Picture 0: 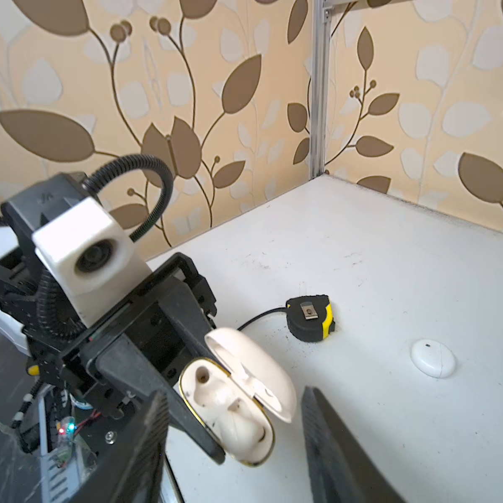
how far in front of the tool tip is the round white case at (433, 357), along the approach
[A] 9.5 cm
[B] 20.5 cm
[B]

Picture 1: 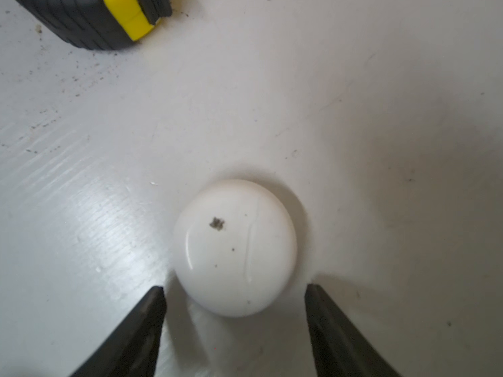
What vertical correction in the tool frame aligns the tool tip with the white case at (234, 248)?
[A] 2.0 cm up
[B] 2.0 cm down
[A]

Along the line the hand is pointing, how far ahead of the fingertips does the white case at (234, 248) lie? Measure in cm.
0.6 cm

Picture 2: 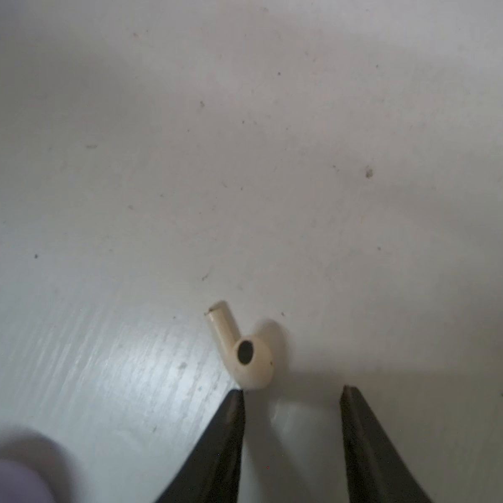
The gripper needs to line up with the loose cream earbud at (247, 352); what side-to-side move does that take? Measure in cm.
1.5 cm to the left

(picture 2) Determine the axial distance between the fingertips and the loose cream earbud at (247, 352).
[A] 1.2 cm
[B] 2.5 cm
[A]

